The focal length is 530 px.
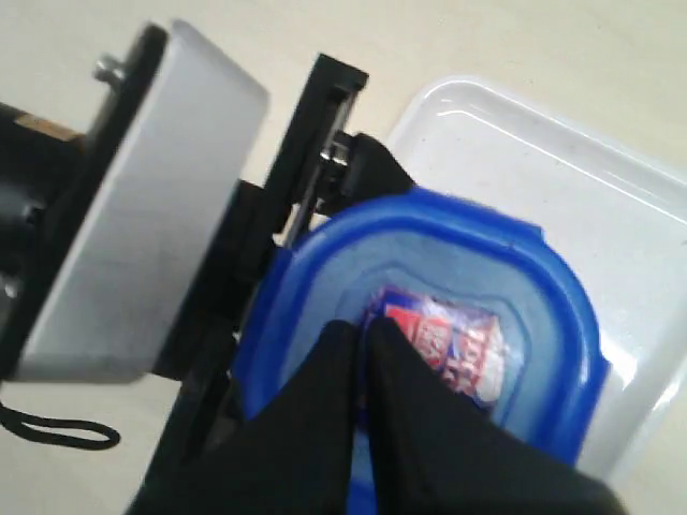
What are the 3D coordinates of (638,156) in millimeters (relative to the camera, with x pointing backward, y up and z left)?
(-282, 42, -156)

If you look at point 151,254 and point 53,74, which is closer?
point 151,254

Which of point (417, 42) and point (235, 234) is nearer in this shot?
point (235, 234)

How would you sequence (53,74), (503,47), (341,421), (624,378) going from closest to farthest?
(341,421)
(624,378)
(503,47)
(53,74)

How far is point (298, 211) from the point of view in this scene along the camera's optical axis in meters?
0.14

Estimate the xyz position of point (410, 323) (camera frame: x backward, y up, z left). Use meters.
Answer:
(-0.117, -0.019, -0.015)

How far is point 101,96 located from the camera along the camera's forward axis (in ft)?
1.26

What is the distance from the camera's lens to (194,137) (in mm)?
109

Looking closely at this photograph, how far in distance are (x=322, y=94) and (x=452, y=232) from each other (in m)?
0.05

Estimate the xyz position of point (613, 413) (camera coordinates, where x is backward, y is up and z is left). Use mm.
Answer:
(-271, -90, -137)

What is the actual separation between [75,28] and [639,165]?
0.39m

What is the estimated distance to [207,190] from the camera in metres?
0.12

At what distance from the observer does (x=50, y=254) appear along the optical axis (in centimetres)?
9.8

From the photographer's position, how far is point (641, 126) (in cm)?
28.9

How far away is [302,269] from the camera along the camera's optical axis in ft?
0.40

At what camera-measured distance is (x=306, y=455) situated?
6.4 cm

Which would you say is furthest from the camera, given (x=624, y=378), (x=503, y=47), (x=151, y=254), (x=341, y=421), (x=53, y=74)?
(x=53, y=74)

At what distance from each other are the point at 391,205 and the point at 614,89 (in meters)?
0.24

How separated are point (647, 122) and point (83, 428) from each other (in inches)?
15.08

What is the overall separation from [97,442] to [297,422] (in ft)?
1.06

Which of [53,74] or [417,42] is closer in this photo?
[417,42]

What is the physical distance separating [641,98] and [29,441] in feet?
1.41

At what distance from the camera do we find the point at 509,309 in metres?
0.12
